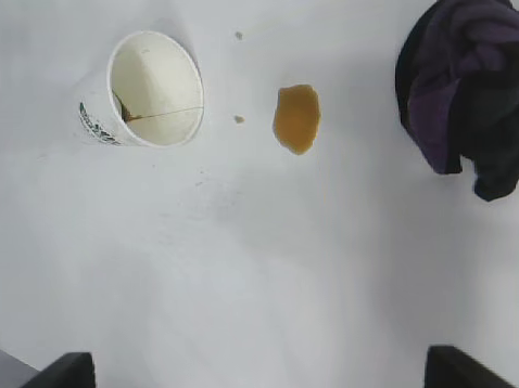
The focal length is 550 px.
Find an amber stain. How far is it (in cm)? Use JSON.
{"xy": [296, 116], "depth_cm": 39.2}
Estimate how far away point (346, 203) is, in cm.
37.1
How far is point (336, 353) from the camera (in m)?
0.38
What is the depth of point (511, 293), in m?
0.31
